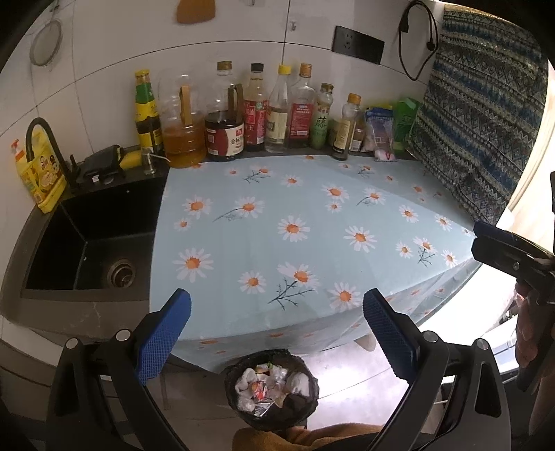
Prompt: Length of the straight line joining the surface at (x=170, y=258) and the surface at (x=455, y=202) (inches)?
Response: 32.4 inches or so.

Prompt: Could you tell me how far apart the surface at (x=349, y=88) and the surface at (x=376, y=399) really are (inches)?
Response: About 56.5 inches, straight-line.

Prompt: What distance is the surface at (x=455, y=202) from the camera at (inches)?
Response: The surface at (x=455, y=202) sits about 21.1 inches away.

Prompt: Which is at a greater distance from the camera, the surface at (x=376, y=399) or the surface at (x=271, y=163)?
Response: I'd go with the surface at (x=376, y=399).

Prompt: Would the surface at (x=170, y=258) be more than 5.1 inches from the camera in this shot? (Y/N)
Response: Y.

Prompt: Find out if the surface at (x=349, y=88) is farther than 50 inches from the camera
(Y/N)
Response: N.

Prompt: What's the camera's distance to the surface at (x=267, y=107) (inches)?
Response: 18.8 inches.

